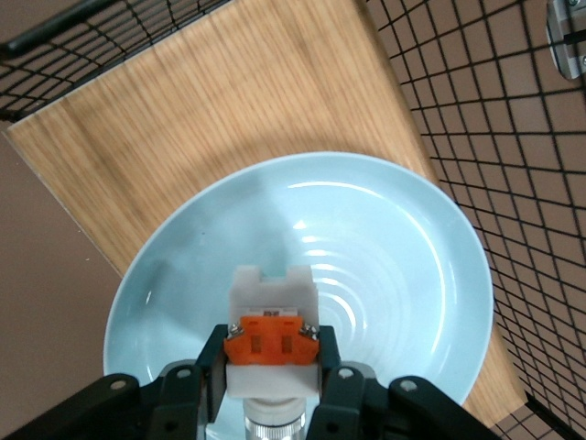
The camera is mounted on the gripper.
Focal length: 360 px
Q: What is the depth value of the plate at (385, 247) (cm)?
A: Approx. 17.6cm.
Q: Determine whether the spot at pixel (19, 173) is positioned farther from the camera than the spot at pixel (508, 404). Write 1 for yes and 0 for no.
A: 1
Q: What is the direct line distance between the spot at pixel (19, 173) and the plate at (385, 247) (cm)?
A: Approx. 28.2cm.
